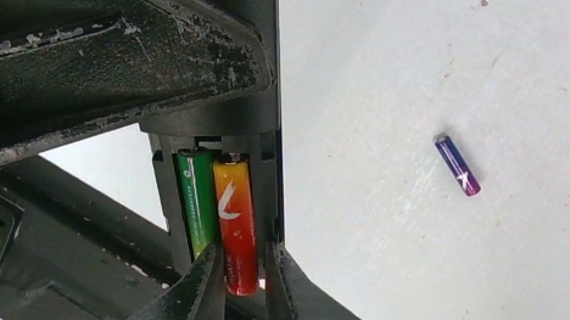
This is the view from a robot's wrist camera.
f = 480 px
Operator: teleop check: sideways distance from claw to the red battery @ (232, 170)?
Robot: Estimate: 0.4 cm left.
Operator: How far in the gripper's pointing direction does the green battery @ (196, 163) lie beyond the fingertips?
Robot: It's 1.0 cm.
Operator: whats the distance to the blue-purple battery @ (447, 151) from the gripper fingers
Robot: 21.6 cm from the fingertips.
